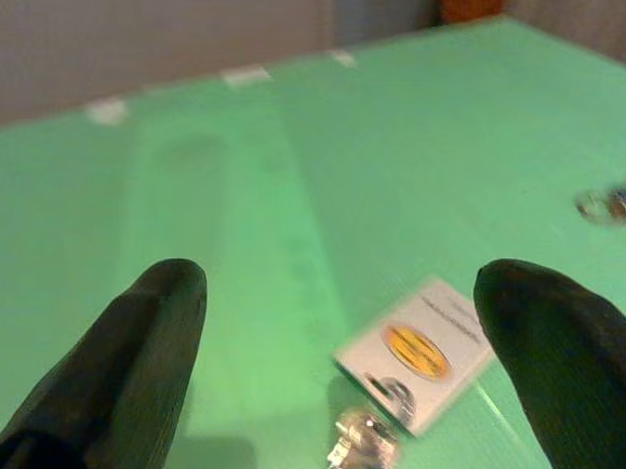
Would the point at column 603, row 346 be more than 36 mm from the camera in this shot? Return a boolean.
True
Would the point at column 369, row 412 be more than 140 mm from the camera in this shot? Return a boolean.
True
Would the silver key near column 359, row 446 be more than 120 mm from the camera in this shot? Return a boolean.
True
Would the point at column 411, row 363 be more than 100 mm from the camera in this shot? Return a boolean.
True
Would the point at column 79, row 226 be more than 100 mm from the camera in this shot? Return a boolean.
True
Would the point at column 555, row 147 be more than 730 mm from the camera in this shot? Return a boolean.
False
